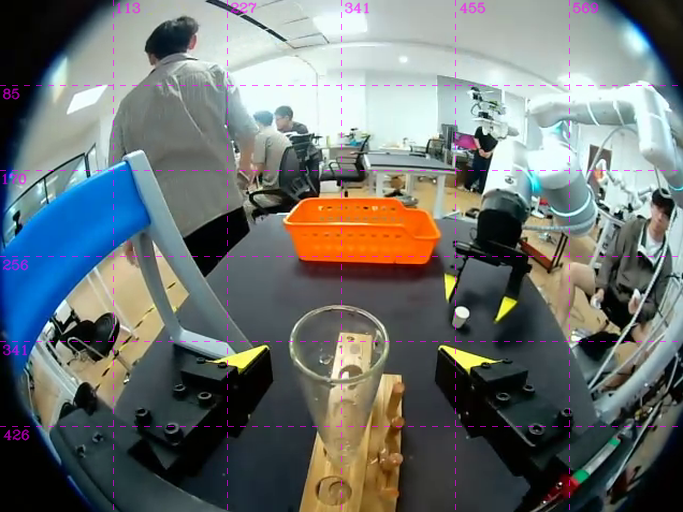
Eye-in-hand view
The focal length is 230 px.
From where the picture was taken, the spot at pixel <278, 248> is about 20.1 inches away.
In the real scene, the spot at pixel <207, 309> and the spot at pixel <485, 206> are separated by 14.3 inches, point to point.
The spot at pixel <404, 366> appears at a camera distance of 9.8 inches.
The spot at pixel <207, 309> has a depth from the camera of 7.9 inches.
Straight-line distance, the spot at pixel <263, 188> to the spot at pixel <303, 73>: 160.5 inches.
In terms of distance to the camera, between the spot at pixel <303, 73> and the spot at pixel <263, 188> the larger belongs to the spot at pixel <303, 73>.
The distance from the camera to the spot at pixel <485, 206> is 10.4 inches.
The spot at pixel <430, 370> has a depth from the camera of 9.4 inches.
